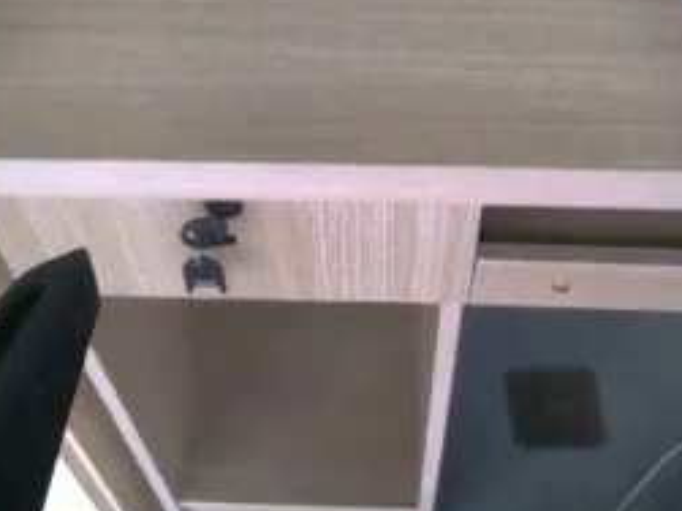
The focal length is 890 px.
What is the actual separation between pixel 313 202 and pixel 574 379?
734 mm

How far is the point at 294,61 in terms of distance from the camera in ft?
1.601

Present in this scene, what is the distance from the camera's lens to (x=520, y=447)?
107.4cm

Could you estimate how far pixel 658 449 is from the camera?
1067 millimetres

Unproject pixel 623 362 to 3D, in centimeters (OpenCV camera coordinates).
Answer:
(36.2, 14.0, 114.0)

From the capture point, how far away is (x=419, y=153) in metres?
0.447

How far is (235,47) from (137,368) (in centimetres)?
37.3

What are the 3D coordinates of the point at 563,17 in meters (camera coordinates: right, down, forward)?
(0.124, -0.131, 0.507)

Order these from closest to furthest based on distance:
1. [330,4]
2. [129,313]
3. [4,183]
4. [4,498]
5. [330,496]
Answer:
[4,498]
[4,183]
[330,4]
[129,313]
[330,496]

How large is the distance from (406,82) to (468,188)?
7.0 cm

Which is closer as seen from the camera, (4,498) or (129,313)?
(4,498)

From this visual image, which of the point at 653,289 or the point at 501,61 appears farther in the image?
the point at 653,289

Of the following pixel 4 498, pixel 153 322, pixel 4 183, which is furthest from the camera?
pixel 153 322

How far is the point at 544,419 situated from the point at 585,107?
2.301 feet

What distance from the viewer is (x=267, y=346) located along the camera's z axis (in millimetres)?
1036

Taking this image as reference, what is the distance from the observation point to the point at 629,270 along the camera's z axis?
0.527m

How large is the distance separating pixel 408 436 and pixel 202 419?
22.7 cm

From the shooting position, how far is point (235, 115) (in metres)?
0.465

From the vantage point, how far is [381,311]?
3.494ft

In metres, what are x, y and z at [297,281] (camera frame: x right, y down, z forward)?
(-0.027, 0.017, 0.547)

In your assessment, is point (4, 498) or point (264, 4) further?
point (264, 4)

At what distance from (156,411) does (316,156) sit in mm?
469

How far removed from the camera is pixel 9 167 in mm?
454
